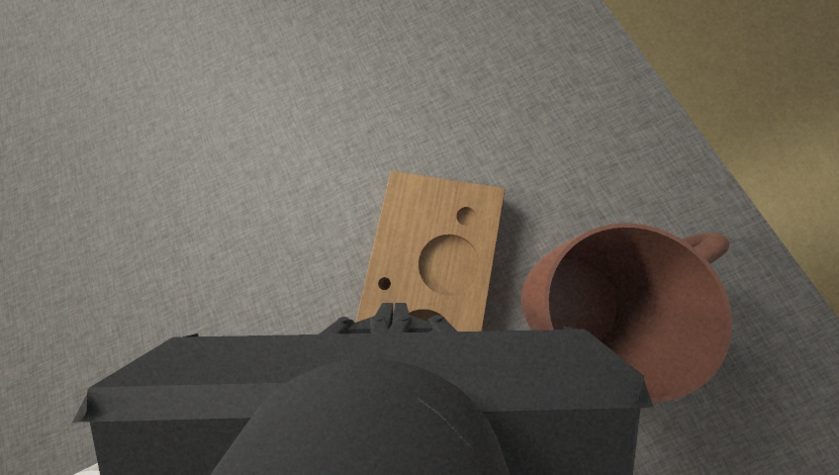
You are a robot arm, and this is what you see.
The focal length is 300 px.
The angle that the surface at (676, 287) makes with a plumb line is 2 deg.
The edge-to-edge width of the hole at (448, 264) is 4 centimeters.
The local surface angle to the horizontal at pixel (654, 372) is 89 deg.
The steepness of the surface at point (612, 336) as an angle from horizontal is 77 deg.
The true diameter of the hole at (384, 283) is 1 centimeter.
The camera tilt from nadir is 12 deg.
